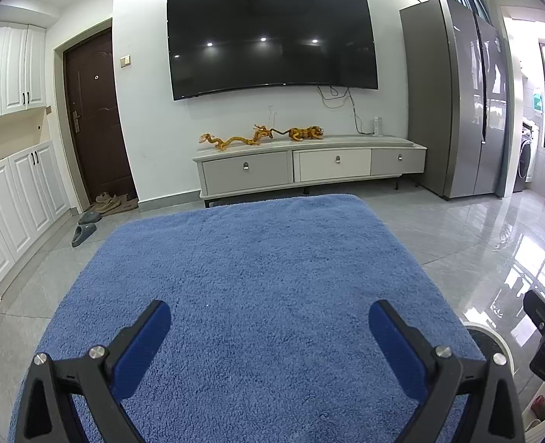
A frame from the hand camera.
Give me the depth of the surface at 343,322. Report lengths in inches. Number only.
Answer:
9.3
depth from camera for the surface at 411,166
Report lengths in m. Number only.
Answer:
1.697
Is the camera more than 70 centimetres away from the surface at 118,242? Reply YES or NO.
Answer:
NO.
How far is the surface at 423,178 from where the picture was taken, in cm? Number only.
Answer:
177.1
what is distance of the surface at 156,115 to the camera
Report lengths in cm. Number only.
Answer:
148.8
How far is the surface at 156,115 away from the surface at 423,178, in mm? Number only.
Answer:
2249
